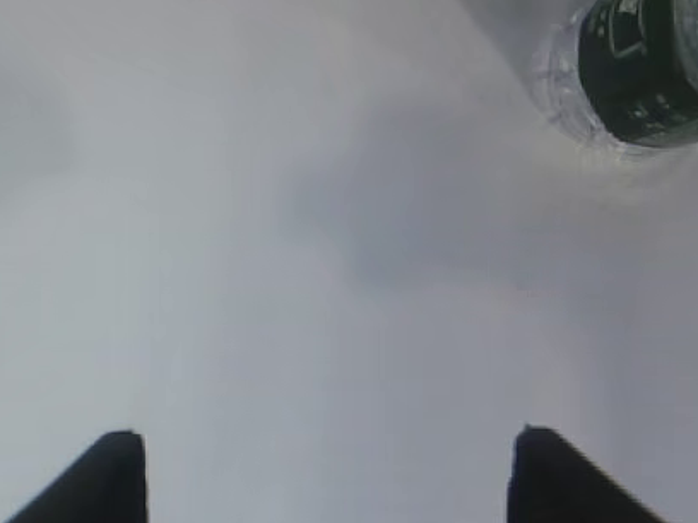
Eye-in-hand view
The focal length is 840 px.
Q: What's the camera depth reading for the spot at pixel (676, 426)? (in mm) Answer in JSON.
A: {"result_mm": 320}
Q: What's the camera depth reading for the spot at pixel (317, 113)? (in mm) Answer in JSON.
A: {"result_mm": 295}
Q: What's the camera depth reading for the spot at pixel (685, 142)? (in mm) Answer in JSON.
A: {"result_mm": 281}
